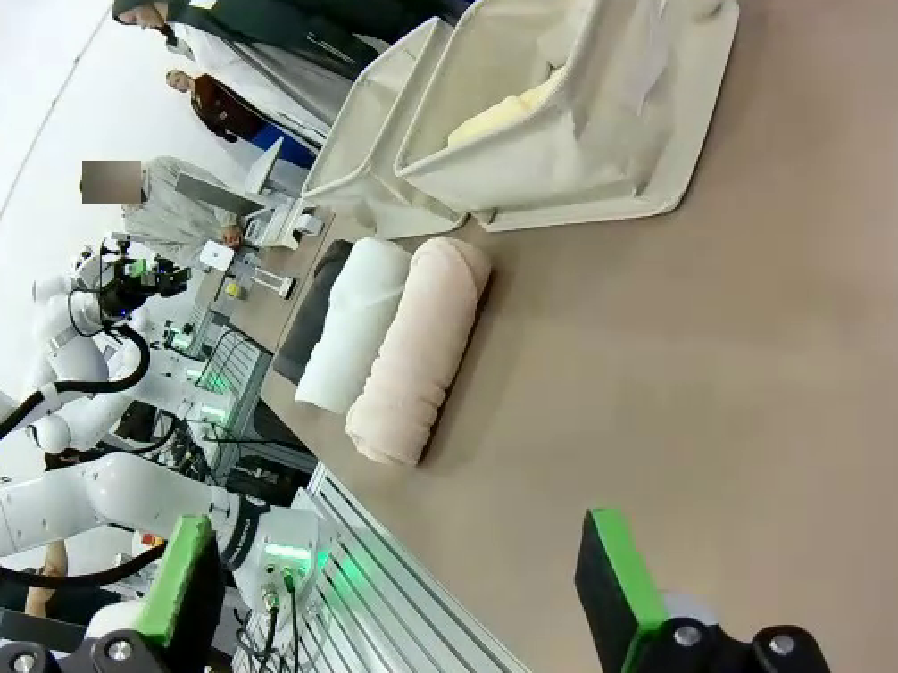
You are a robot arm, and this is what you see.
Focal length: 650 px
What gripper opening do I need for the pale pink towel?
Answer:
about 0.072 m
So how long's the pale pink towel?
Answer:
about 0.215 m
